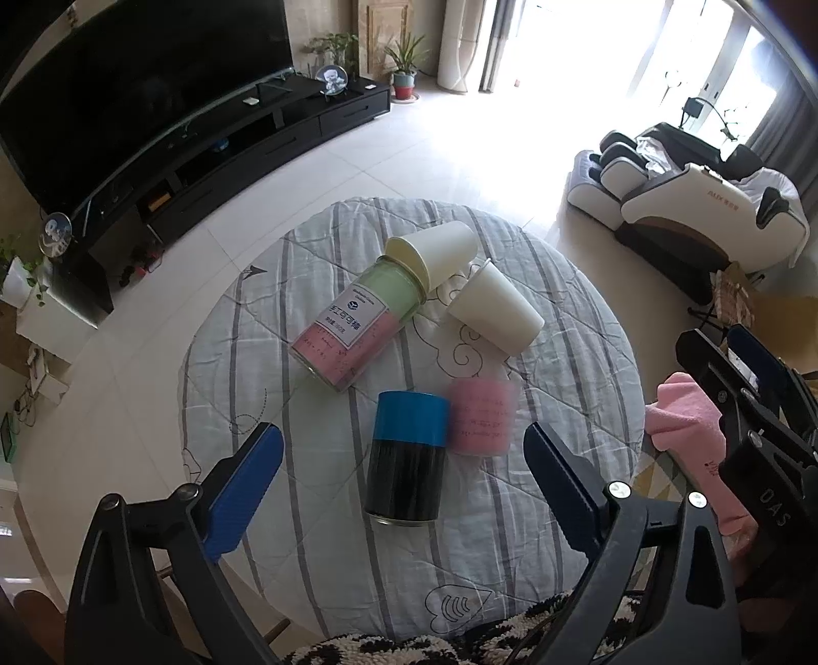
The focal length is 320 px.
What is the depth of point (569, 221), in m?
1.451
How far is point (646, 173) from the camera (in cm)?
104.2
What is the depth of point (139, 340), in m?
1.057
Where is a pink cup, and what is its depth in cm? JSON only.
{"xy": [484, 405], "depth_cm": 26.6}
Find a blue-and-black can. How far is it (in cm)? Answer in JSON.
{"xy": [407, 453], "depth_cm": 24.3}
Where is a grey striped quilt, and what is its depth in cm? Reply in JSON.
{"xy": [336, 571], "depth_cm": 24.4}
